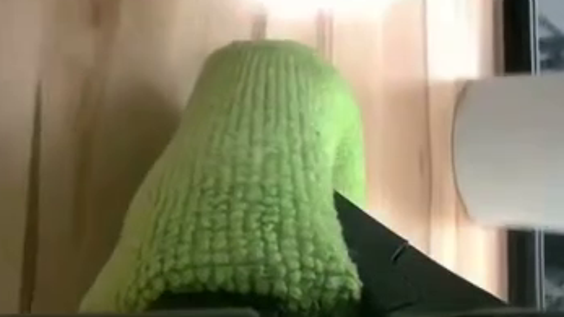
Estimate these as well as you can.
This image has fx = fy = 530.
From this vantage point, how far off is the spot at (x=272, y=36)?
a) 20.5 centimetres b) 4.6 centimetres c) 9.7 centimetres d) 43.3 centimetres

a)

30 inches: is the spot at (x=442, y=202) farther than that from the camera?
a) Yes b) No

b)

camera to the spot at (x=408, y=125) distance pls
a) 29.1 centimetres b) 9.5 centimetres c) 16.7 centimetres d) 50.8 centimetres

a)

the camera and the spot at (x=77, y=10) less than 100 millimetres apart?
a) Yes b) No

b)

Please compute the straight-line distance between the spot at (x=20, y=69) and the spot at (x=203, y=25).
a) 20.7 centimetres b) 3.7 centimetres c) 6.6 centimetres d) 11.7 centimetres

c)

